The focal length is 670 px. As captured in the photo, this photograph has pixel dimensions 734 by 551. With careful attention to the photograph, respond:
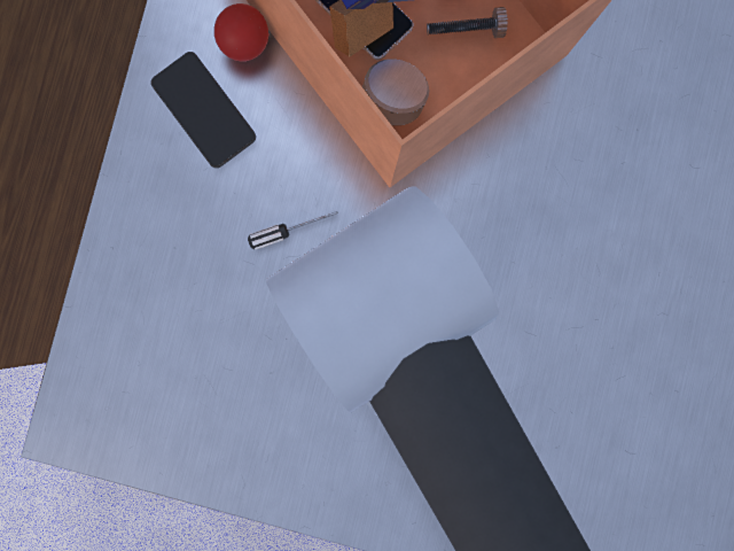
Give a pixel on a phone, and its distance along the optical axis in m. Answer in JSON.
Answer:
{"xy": [203, 109], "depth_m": 0.897}

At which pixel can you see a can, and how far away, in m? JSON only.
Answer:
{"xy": [397, 90], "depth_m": 0.851}

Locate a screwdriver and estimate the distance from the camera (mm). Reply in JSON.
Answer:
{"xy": [275, 233], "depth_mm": 875}

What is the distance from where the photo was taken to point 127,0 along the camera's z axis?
1.607 meters

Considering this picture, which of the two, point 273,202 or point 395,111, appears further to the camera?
point 273,202

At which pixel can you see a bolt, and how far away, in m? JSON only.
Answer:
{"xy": [474, 24], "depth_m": 0.892}

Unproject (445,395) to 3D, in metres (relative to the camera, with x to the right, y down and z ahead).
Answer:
(0.049, 0.076, 0.425)

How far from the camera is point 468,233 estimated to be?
0.902 m

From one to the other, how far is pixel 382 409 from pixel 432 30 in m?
0.617

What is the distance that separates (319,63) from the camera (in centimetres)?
77.0

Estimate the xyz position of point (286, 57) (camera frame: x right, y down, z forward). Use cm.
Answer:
(-11.1, -29.9, 91.2)

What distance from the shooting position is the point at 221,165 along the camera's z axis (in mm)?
898

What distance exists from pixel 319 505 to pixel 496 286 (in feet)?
1.220

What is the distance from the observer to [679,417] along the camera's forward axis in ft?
2.926

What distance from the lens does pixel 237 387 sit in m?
0.882

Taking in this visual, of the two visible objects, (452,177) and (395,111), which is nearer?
(395,111)

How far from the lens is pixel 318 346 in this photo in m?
0.402

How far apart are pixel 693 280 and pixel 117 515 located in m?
1.507

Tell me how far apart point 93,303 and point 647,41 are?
0.830 m

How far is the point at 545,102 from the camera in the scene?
91.5 centimetres

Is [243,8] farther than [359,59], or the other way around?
[359,59]
